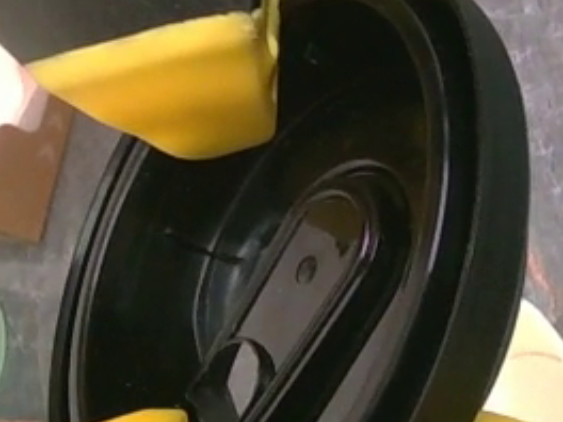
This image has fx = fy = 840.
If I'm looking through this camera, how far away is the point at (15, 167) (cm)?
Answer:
around 51.0 cm
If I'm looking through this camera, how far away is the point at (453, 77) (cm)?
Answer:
around 9.4 cm
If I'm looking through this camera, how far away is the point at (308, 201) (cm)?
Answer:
around 12.9 cm
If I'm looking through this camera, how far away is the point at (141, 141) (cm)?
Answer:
around 14.2 cm
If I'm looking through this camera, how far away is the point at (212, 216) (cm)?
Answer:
around 14.6 cm
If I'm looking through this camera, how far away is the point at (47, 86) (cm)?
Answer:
around 11.9 cm
